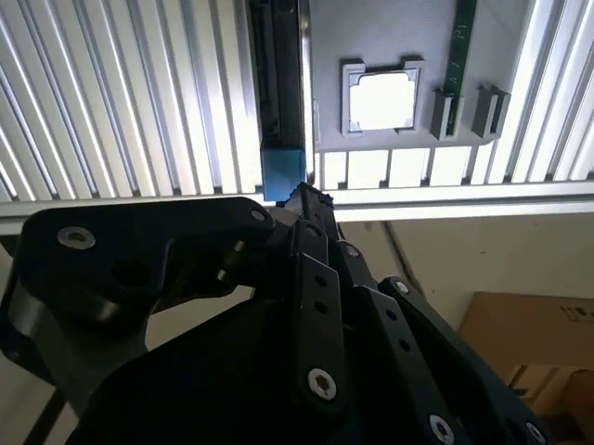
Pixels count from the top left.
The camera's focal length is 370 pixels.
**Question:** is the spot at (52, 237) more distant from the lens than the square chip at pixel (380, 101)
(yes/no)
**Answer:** no

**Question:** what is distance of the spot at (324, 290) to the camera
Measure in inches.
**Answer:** 3.6 in

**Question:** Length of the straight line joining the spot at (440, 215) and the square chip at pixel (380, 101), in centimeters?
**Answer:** 14.1 cm

